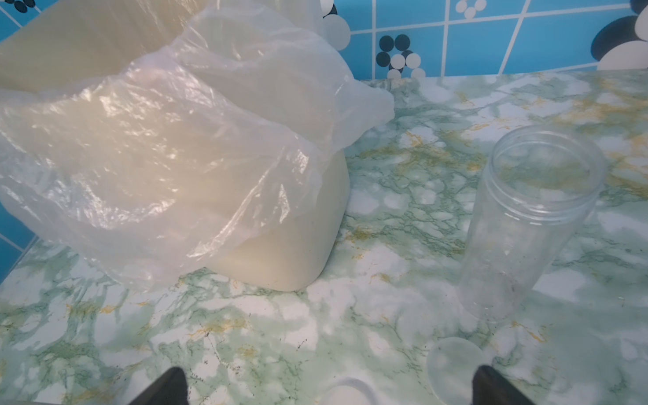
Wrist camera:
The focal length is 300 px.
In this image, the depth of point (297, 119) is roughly 171 mm.
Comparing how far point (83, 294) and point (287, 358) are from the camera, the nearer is point (287, 358).
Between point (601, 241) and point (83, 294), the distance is 633 mm.
